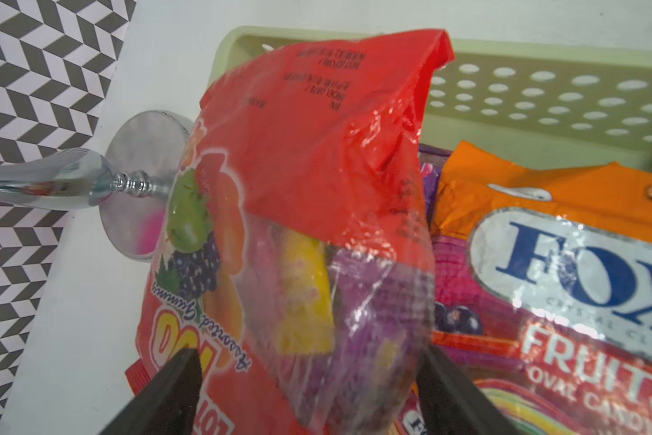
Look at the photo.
how far left or right do the fingers have to go to be in line with the basket seen at (551, 106)
1. right: 13.0 centimetres 2. left: 13.0 centimetres

1

Shift needed to aim at the red bag seen at (263, 191), excluding any forward motion?
1. left: 1.1 centimetres, down: 3.7 centimetres 2. left: 1.1 centimetres, up: 3.7 centimetres

2

In the end effector's frame, where vertically is the basket seen at (551, 106) compared with the gripper's line of pointing?
1. down: 5.2 centimetres 2. up: 5.2 centimetres

2

